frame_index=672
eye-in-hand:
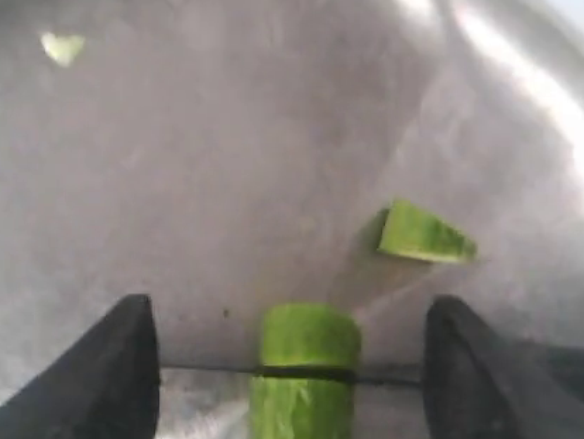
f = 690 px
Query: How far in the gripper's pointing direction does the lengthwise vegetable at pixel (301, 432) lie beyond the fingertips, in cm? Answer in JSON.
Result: {"estimate_cm": 2.6}
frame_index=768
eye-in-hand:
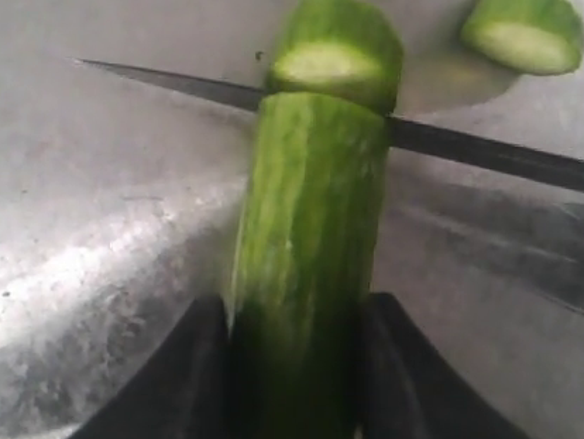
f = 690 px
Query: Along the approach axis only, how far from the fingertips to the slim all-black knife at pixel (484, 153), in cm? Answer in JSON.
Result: {"estimate_cm": 4.2}
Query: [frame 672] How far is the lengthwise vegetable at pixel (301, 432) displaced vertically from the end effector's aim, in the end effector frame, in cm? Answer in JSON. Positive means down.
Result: {"down_cm": 4.2}
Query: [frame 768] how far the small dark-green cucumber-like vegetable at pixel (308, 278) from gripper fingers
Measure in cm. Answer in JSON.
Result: {"estimate_cm": 2.0}
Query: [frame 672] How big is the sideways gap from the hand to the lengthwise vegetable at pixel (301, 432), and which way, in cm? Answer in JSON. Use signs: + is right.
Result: {"right_cm": 0.2}
